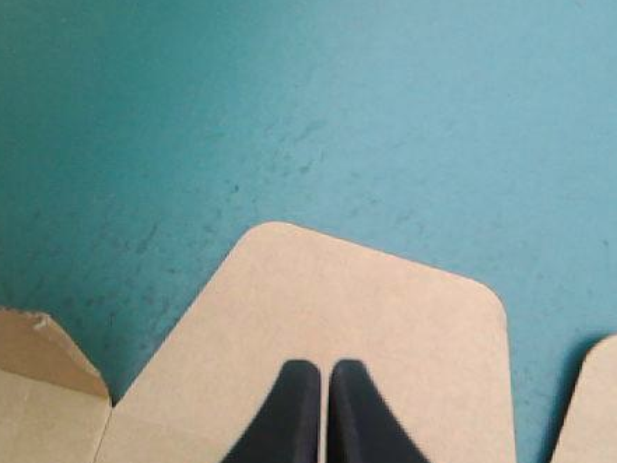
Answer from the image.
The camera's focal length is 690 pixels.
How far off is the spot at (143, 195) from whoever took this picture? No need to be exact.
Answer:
In this image, the depth of the spot at (143, 195) is roughly 31 cm.
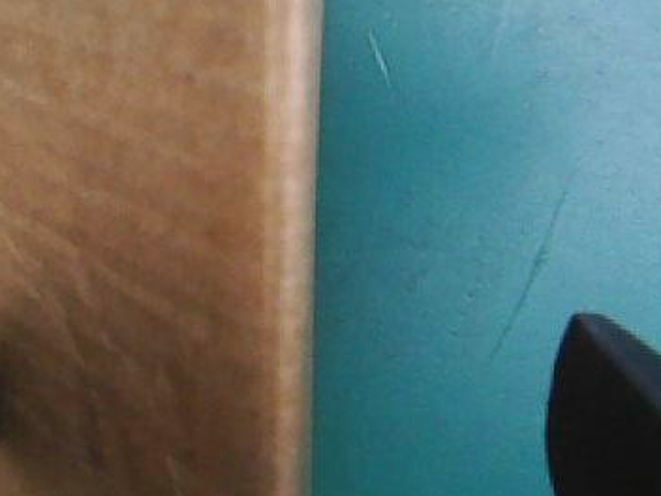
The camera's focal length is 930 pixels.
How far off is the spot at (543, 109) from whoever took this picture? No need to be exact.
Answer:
In this image, the depth of the spot at (543, 109) is roughly 19 cm.
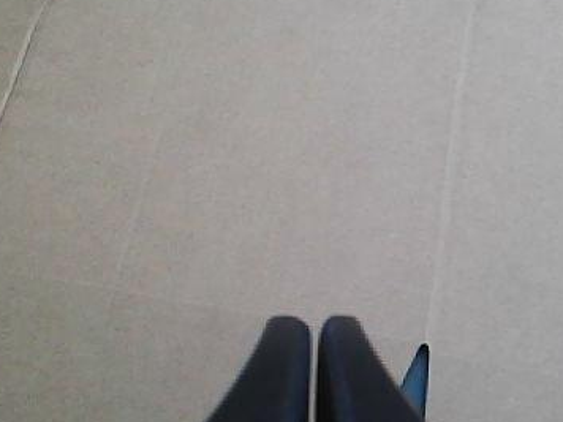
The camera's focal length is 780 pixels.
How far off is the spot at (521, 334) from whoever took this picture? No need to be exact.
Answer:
In this image, the depth of the spot at (521, 334) is roughly 28 cm.
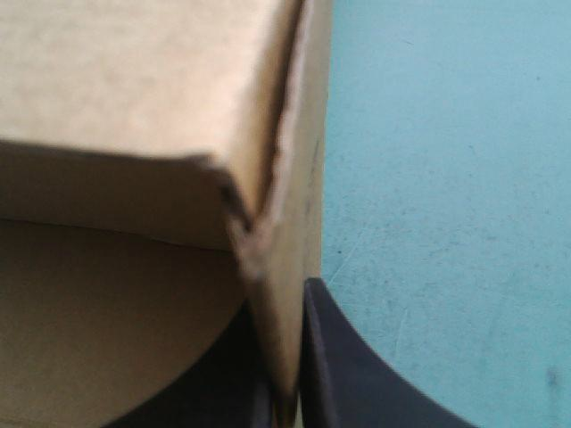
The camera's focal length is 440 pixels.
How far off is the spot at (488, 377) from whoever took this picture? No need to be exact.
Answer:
In this image, the depth of the spot at (488, 377) is roughly 21 cm.
